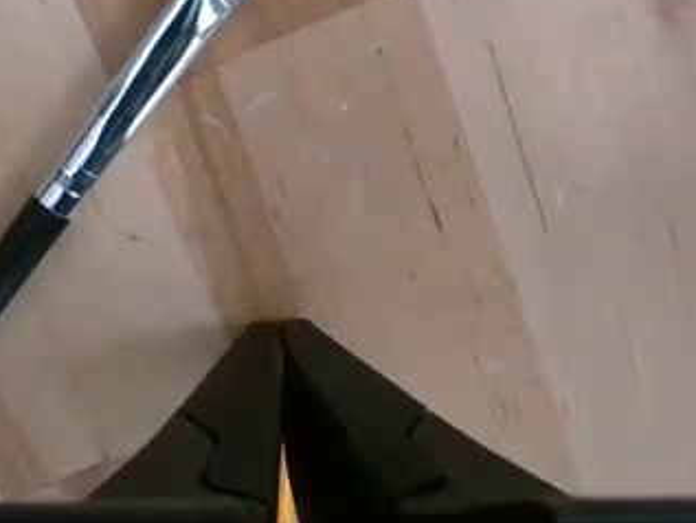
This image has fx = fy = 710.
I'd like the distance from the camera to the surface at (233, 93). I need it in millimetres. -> ~92 millimetres
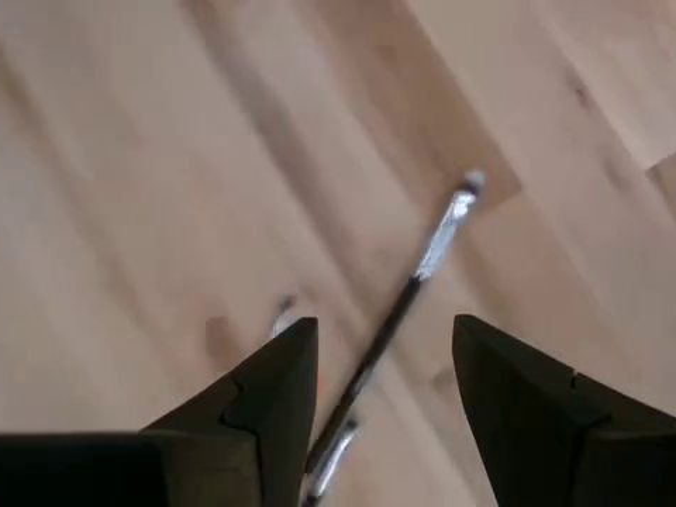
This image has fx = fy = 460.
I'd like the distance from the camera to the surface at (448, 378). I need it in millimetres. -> ~200 millimetres
